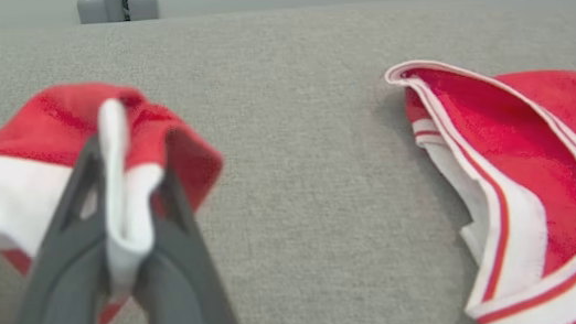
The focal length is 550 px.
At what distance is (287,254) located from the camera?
0.261m

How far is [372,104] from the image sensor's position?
0.342 m

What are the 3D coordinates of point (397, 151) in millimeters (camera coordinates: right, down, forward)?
(55, -7, 314)

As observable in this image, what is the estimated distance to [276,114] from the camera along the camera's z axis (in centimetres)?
33.0

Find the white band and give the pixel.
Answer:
(116,212)

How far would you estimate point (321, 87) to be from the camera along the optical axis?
35.1 cm

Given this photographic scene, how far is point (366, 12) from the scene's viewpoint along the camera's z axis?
0.434 meters

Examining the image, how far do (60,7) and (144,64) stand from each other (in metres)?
0.397

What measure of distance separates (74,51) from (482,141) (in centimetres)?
27.1

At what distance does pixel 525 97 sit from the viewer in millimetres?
316

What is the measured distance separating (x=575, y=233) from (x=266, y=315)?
12.7cm

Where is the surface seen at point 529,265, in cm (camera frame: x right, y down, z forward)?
(9.0, 3.9, 24.3)

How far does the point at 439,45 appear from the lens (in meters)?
0.395

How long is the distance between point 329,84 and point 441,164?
0.308 ft

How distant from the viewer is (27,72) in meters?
0.353
